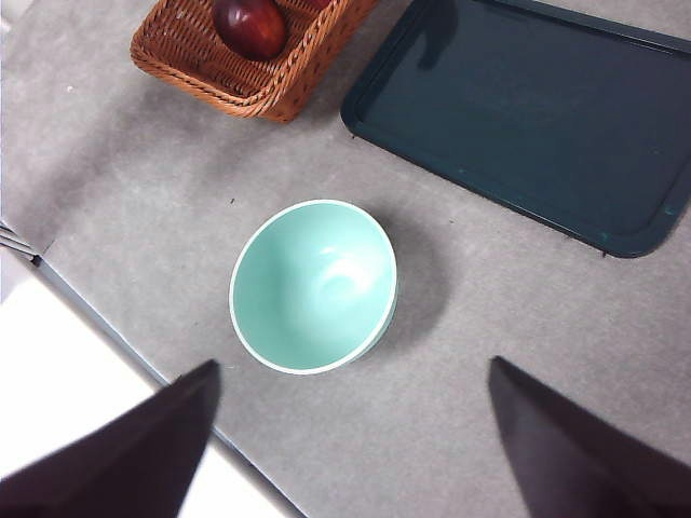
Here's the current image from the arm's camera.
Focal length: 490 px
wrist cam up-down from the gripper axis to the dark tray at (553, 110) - 0.043 m up.
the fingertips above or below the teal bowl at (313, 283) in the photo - Below.
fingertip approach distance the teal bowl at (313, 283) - 0.242 m.
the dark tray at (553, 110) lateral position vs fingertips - 0.147 m to the right.
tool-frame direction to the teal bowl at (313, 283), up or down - Down.
